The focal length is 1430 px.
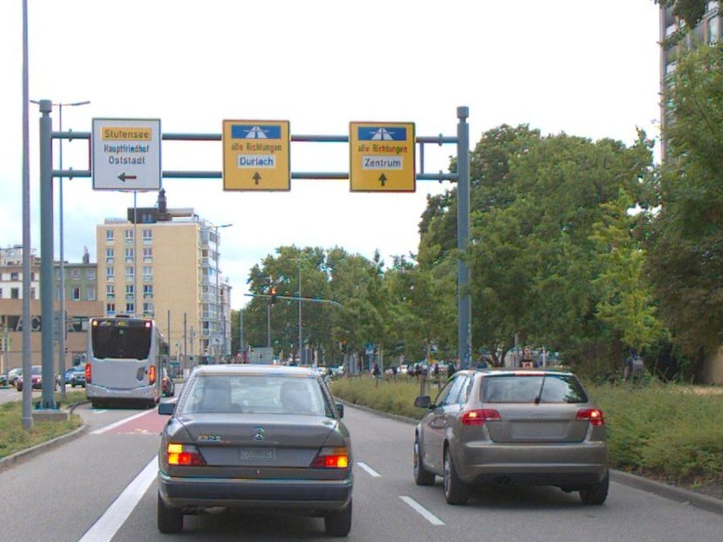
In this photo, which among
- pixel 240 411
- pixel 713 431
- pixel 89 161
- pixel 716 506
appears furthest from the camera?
pixel 89 161

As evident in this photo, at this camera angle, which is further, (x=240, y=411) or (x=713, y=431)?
(x=713, y=431)

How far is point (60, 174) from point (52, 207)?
2.67ft

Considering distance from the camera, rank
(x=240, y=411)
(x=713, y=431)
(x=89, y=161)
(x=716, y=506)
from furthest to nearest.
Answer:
(x=89, y=161)
(x=713, y=431)
(x=716, y=506)
(x=240, y=411)

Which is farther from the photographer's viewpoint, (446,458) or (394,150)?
(394,150)

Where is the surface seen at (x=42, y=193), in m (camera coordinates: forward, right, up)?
(35.75, -7.99, 1.84)

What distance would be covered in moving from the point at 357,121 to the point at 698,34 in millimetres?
20957

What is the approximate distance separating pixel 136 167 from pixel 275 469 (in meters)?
25.8

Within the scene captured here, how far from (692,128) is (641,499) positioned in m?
3.93

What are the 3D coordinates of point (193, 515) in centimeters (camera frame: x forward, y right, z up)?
(1113, -132, -183)

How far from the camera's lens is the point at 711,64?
658 inches

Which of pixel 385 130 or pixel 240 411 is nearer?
pixel 240 411

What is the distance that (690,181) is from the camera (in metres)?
16.2

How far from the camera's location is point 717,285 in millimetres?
50633

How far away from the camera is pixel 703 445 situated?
56.5ft

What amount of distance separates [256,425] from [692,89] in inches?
283

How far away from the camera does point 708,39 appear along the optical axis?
16.8 metres

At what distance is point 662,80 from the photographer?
16187 mm

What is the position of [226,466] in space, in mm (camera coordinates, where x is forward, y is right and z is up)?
(11079, -1057, -1455)

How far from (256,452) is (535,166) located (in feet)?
188

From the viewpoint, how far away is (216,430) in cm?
1111

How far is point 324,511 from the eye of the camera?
11.4 metres

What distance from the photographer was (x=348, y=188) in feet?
120
